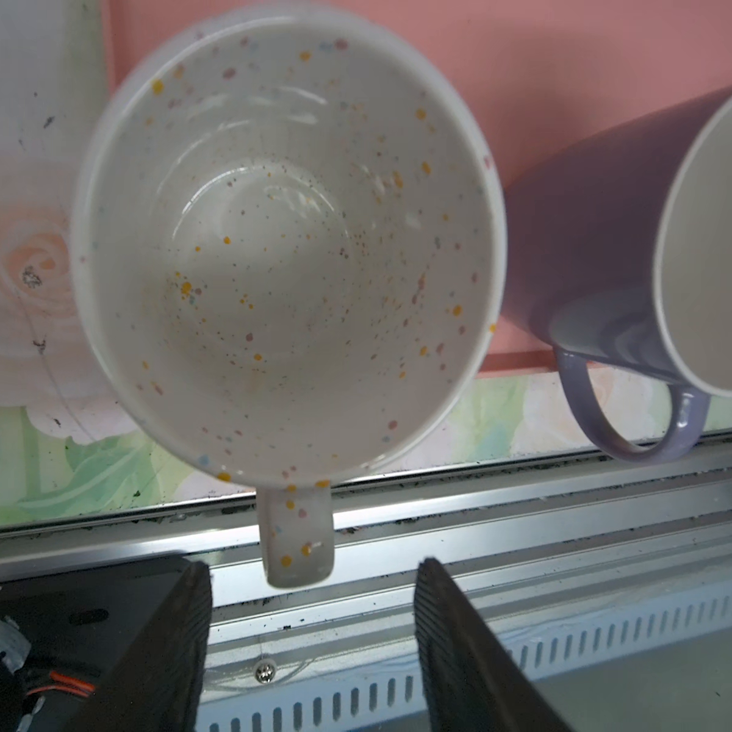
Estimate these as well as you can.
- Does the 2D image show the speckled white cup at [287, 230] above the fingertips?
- yes
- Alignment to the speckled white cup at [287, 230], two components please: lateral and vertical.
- 9 mm left, then 56 mm up
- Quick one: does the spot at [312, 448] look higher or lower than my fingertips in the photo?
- higher
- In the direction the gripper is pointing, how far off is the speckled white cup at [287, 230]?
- roughly 99 mm
